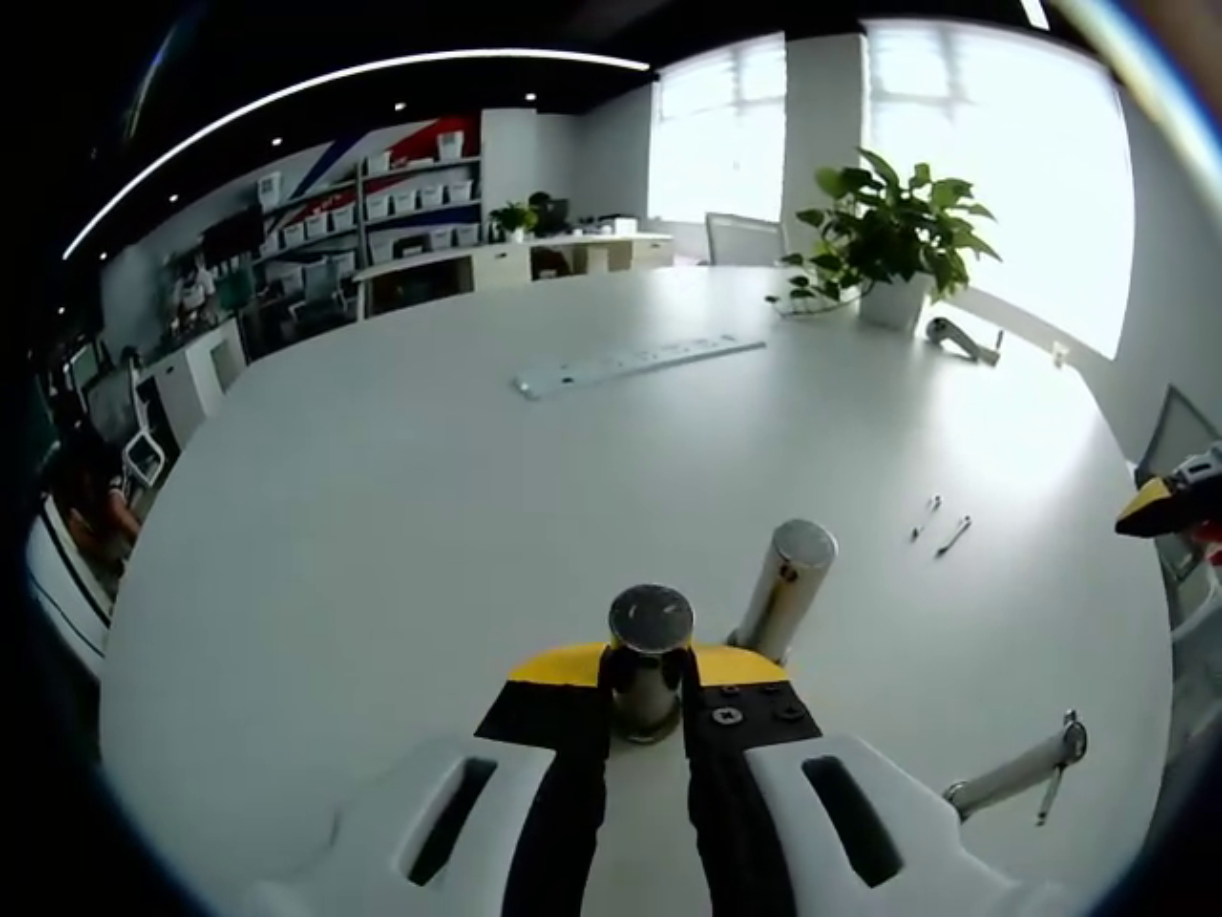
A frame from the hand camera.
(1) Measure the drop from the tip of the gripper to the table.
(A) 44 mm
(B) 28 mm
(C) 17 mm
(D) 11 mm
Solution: B
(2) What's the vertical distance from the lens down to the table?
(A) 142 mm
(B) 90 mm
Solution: A
